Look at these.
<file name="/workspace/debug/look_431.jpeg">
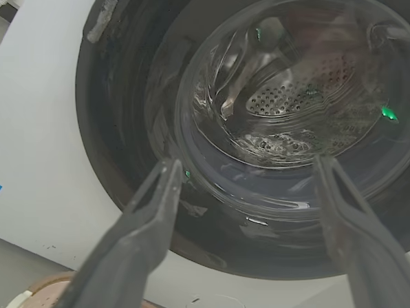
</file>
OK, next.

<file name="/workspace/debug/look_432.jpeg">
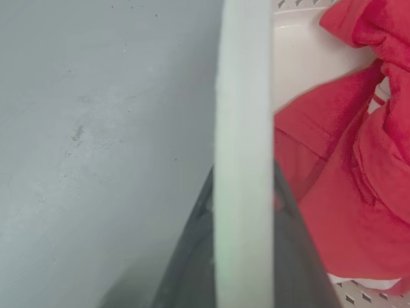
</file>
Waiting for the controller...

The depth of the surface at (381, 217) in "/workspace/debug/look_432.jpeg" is 0.205 m.
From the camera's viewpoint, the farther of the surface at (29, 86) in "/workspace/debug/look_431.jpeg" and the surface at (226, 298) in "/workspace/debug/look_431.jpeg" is the surface at (226, 298) in "/workspace/debug/look_431.jpeg".
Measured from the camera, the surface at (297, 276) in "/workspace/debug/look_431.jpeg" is 0.499 m away.
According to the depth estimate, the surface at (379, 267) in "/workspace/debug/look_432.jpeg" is 0.208 m from the camera.
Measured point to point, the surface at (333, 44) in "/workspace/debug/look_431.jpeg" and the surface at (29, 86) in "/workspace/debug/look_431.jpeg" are 0.350 m apart.
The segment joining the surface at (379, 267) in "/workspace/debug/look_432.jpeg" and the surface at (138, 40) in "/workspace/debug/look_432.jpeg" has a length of 0.233 m.
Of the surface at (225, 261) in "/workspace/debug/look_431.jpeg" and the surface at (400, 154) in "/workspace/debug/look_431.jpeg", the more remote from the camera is the surface at (225, 261) in "/workspace/debug/look_431.jpeg".
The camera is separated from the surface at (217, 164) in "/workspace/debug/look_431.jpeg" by 0.480 m.
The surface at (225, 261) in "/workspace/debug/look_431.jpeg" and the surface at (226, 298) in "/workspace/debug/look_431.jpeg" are 0.183 m apart.
